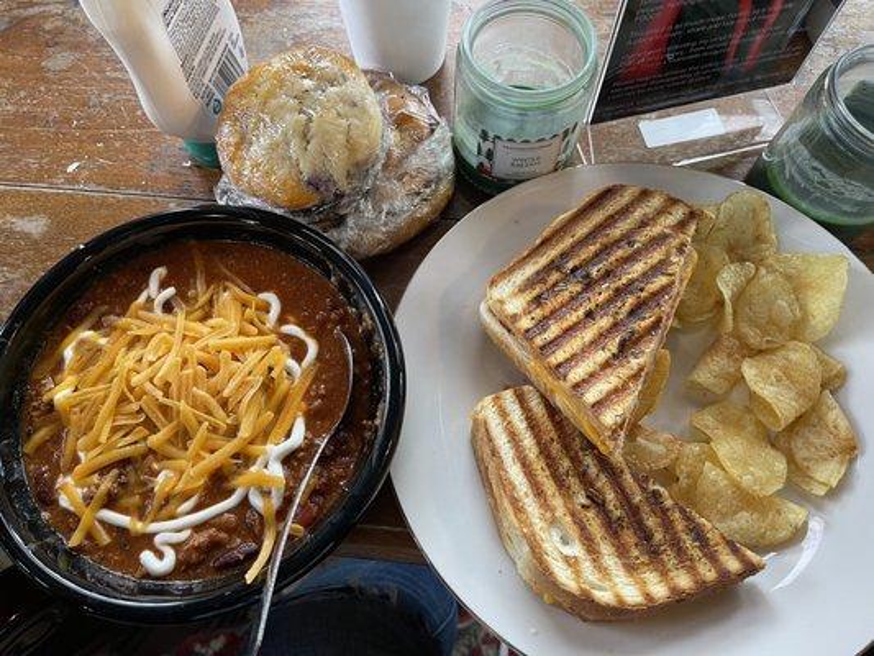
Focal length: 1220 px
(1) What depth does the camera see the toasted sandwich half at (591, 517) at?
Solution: 50.4cm
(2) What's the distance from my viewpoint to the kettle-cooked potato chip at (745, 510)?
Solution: 50.2cm
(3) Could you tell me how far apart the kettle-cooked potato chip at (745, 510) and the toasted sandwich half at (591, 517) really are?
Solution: 6.3cm
